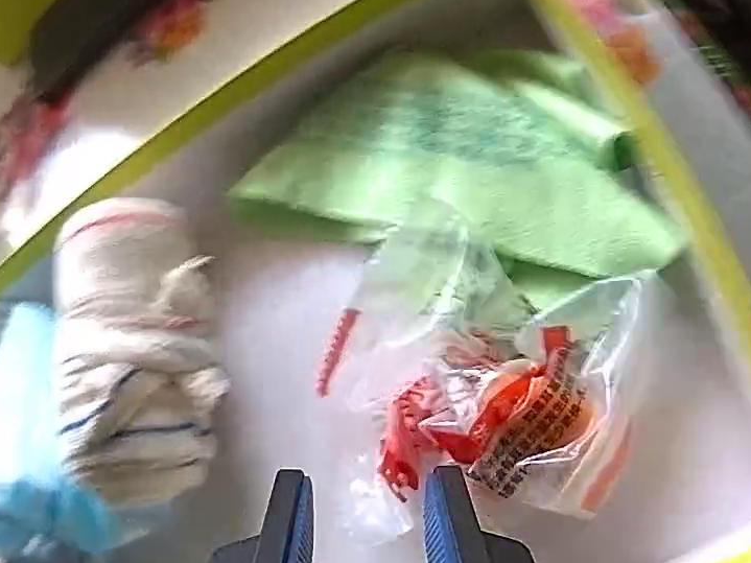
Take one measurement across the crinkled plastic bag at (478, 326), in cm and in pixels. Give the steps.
Physical span ≈ 5.3 cm
Endpoints: (467, 231), (499, 495)
Apparent span = √((499 − 467)² + (495 − 231)²) = 266 px
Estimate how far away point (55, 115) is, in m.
0.275
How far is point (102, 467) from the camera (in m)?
0.143
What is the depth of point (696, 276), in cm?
12.2
